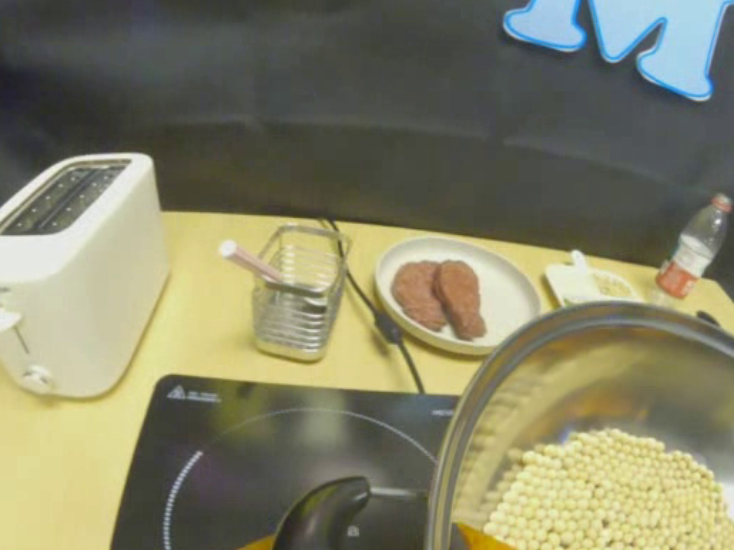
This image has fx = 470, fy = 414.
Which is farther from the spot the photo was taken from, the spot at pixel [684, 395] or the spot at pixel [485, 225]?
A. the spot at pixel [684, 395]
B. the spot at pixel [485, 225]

B.

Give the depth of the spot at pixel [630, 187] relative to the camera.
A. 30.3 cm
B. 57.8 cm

B.

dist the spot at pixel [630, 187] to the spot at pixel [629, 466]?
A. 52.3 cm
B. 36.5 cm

A.

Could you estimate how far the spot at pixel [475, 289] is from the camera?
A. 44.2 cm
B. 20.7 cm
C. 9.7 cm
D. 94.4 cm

A.

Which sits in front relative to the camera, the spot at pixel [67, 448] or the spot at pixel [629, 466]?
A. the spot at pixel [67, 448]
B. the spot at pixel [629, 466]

B.

